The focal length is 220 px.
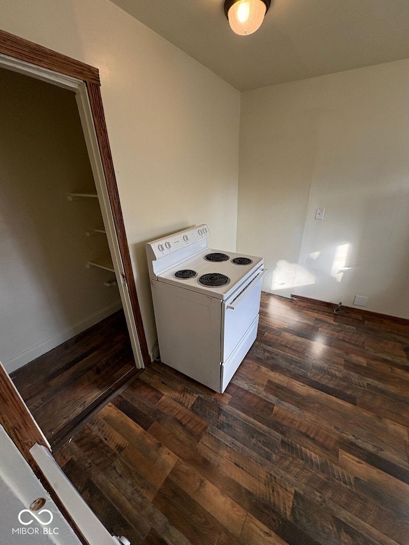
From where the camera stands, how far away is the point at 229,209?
2.69 metres

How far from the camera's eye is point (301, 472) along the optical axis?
1.22 m

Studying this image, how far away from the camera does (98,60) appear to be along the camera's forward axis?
1.15 m

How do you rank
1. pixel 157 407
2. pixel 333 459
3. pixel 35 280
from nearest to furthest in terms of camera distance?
pixel 333 459
pixel 157 407
pixel 35 280

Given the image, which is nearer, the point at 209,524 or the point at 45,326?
the point at 209,524

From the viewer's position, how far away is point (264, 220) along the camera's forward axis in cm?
275

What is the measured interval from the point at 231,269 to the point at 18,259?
1756 mm

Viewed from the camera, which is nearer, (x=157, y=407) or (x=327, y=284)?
(x=157, y=407)

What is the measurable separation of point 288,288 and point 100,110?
2.63 metres

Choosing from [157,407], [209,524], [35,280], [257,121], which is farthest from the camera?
[257,121]

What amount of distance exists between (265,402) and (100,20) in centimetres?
249

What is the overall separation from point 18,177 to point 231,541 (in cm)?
262

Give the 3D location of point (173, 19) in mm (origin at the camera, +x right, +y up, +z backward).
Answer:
(-180, 1467, -1257)

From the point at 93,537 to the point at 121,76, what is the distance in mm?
1918

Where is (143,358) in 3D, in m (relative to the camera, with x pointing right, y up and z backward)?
(-0.52, -0.74, -1.86)

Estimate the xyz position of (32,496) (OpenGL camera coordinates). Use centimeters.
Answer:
(-32, -42, -41)

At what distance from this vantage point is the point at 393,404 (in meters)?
1.55

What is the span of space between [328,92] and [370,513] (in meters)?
3.02

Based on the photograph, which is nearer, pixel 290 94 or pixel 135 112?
pixel 135 112

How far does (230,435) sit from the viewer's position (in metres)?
1.39

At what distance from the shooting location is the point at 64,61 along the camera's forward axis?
40.1 inches

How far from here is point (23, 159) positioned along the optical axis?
171 centimetres

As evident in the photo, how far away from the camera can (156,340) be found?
1.96 meters
